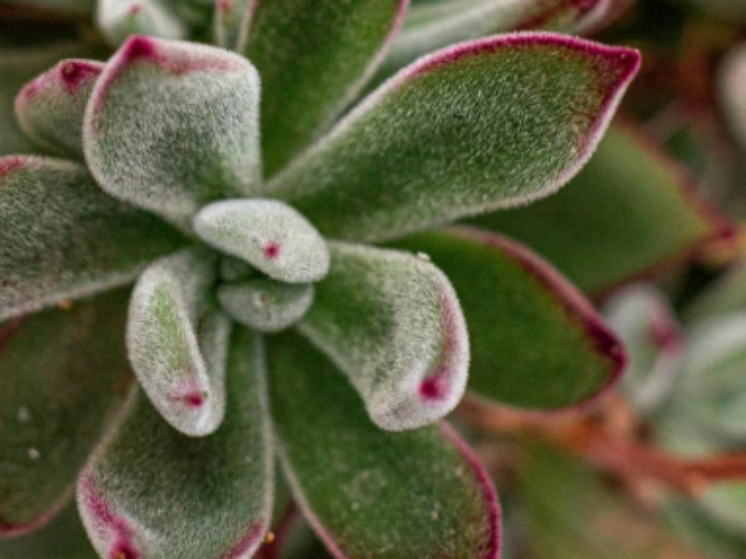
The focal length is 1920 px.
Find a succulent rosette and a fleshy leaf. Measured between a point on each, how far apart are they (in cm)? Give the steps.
Succulent rosette: at (266, 268), depth ≈ 22.7 cm
Fleshy leaf: at (459, 135), depth ≈ 22.7 cm
Offset across the image ≈ 2.8 cm
Depth offset = 22.7 - 22.7 = 0.0 cm
Straight-line distance = √(offset across the image² + depth offset²) = √(2.8² + 0.0²) = 2.8 cm
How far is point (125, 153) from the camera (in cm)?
22.1
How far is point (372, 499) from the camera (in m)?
0.234
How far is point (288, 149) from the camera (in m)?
0.248
